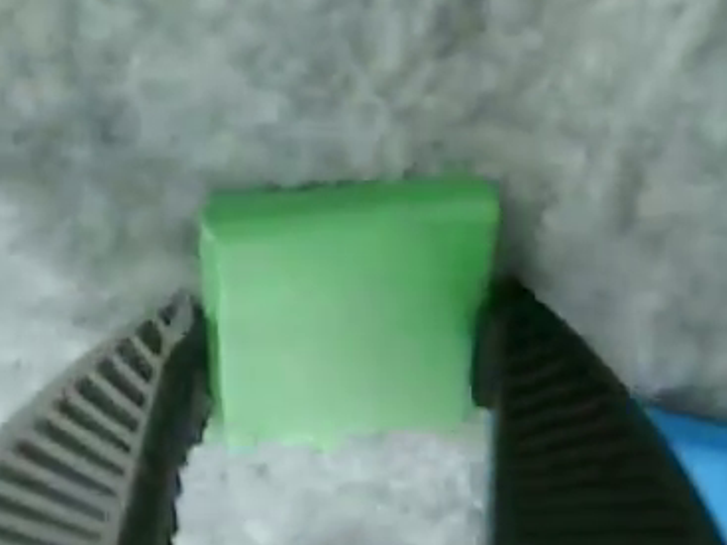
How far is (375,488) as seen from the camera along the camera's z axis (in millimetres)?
125

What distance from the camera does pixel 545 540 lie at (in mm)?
84

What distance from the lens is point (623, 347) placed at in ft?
0.38

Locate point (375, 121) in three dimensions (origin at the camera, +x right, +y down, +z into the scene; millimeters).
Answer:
(1, -15, 91)

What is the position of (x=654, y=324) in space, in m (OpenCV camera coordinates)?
(0.035, 0.006, 0.114)

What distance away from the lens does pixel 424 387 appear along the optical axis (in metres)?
0.11

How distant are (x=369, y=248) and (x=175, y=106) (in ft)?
0.08

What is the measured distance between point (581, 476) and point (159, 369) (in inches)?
1.74

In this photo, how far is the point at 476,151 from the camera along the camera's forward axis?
9.5 cm

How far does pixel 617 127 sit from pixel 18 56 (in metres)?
0.06

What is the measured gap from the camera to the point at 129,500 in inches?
3.39

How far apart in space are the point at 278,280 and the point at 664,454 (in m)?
0.04

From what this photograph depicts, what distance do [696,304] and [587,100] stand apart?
34mm

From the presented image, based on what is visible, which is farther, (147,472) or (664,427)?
(664,427)

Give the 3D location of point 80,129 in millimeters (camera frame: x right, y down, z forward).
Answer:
(-28, -14, 87)

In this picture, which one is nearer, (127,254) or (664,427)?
(127,254)

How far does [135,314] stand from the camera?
0.10m

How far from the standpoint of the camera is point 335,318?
100mm

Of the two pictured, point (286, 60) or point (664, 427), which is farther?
point (664, 427)

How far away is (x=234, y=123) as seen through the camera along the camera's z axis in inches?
3.51

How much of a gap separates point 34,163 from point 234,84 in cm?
2.2
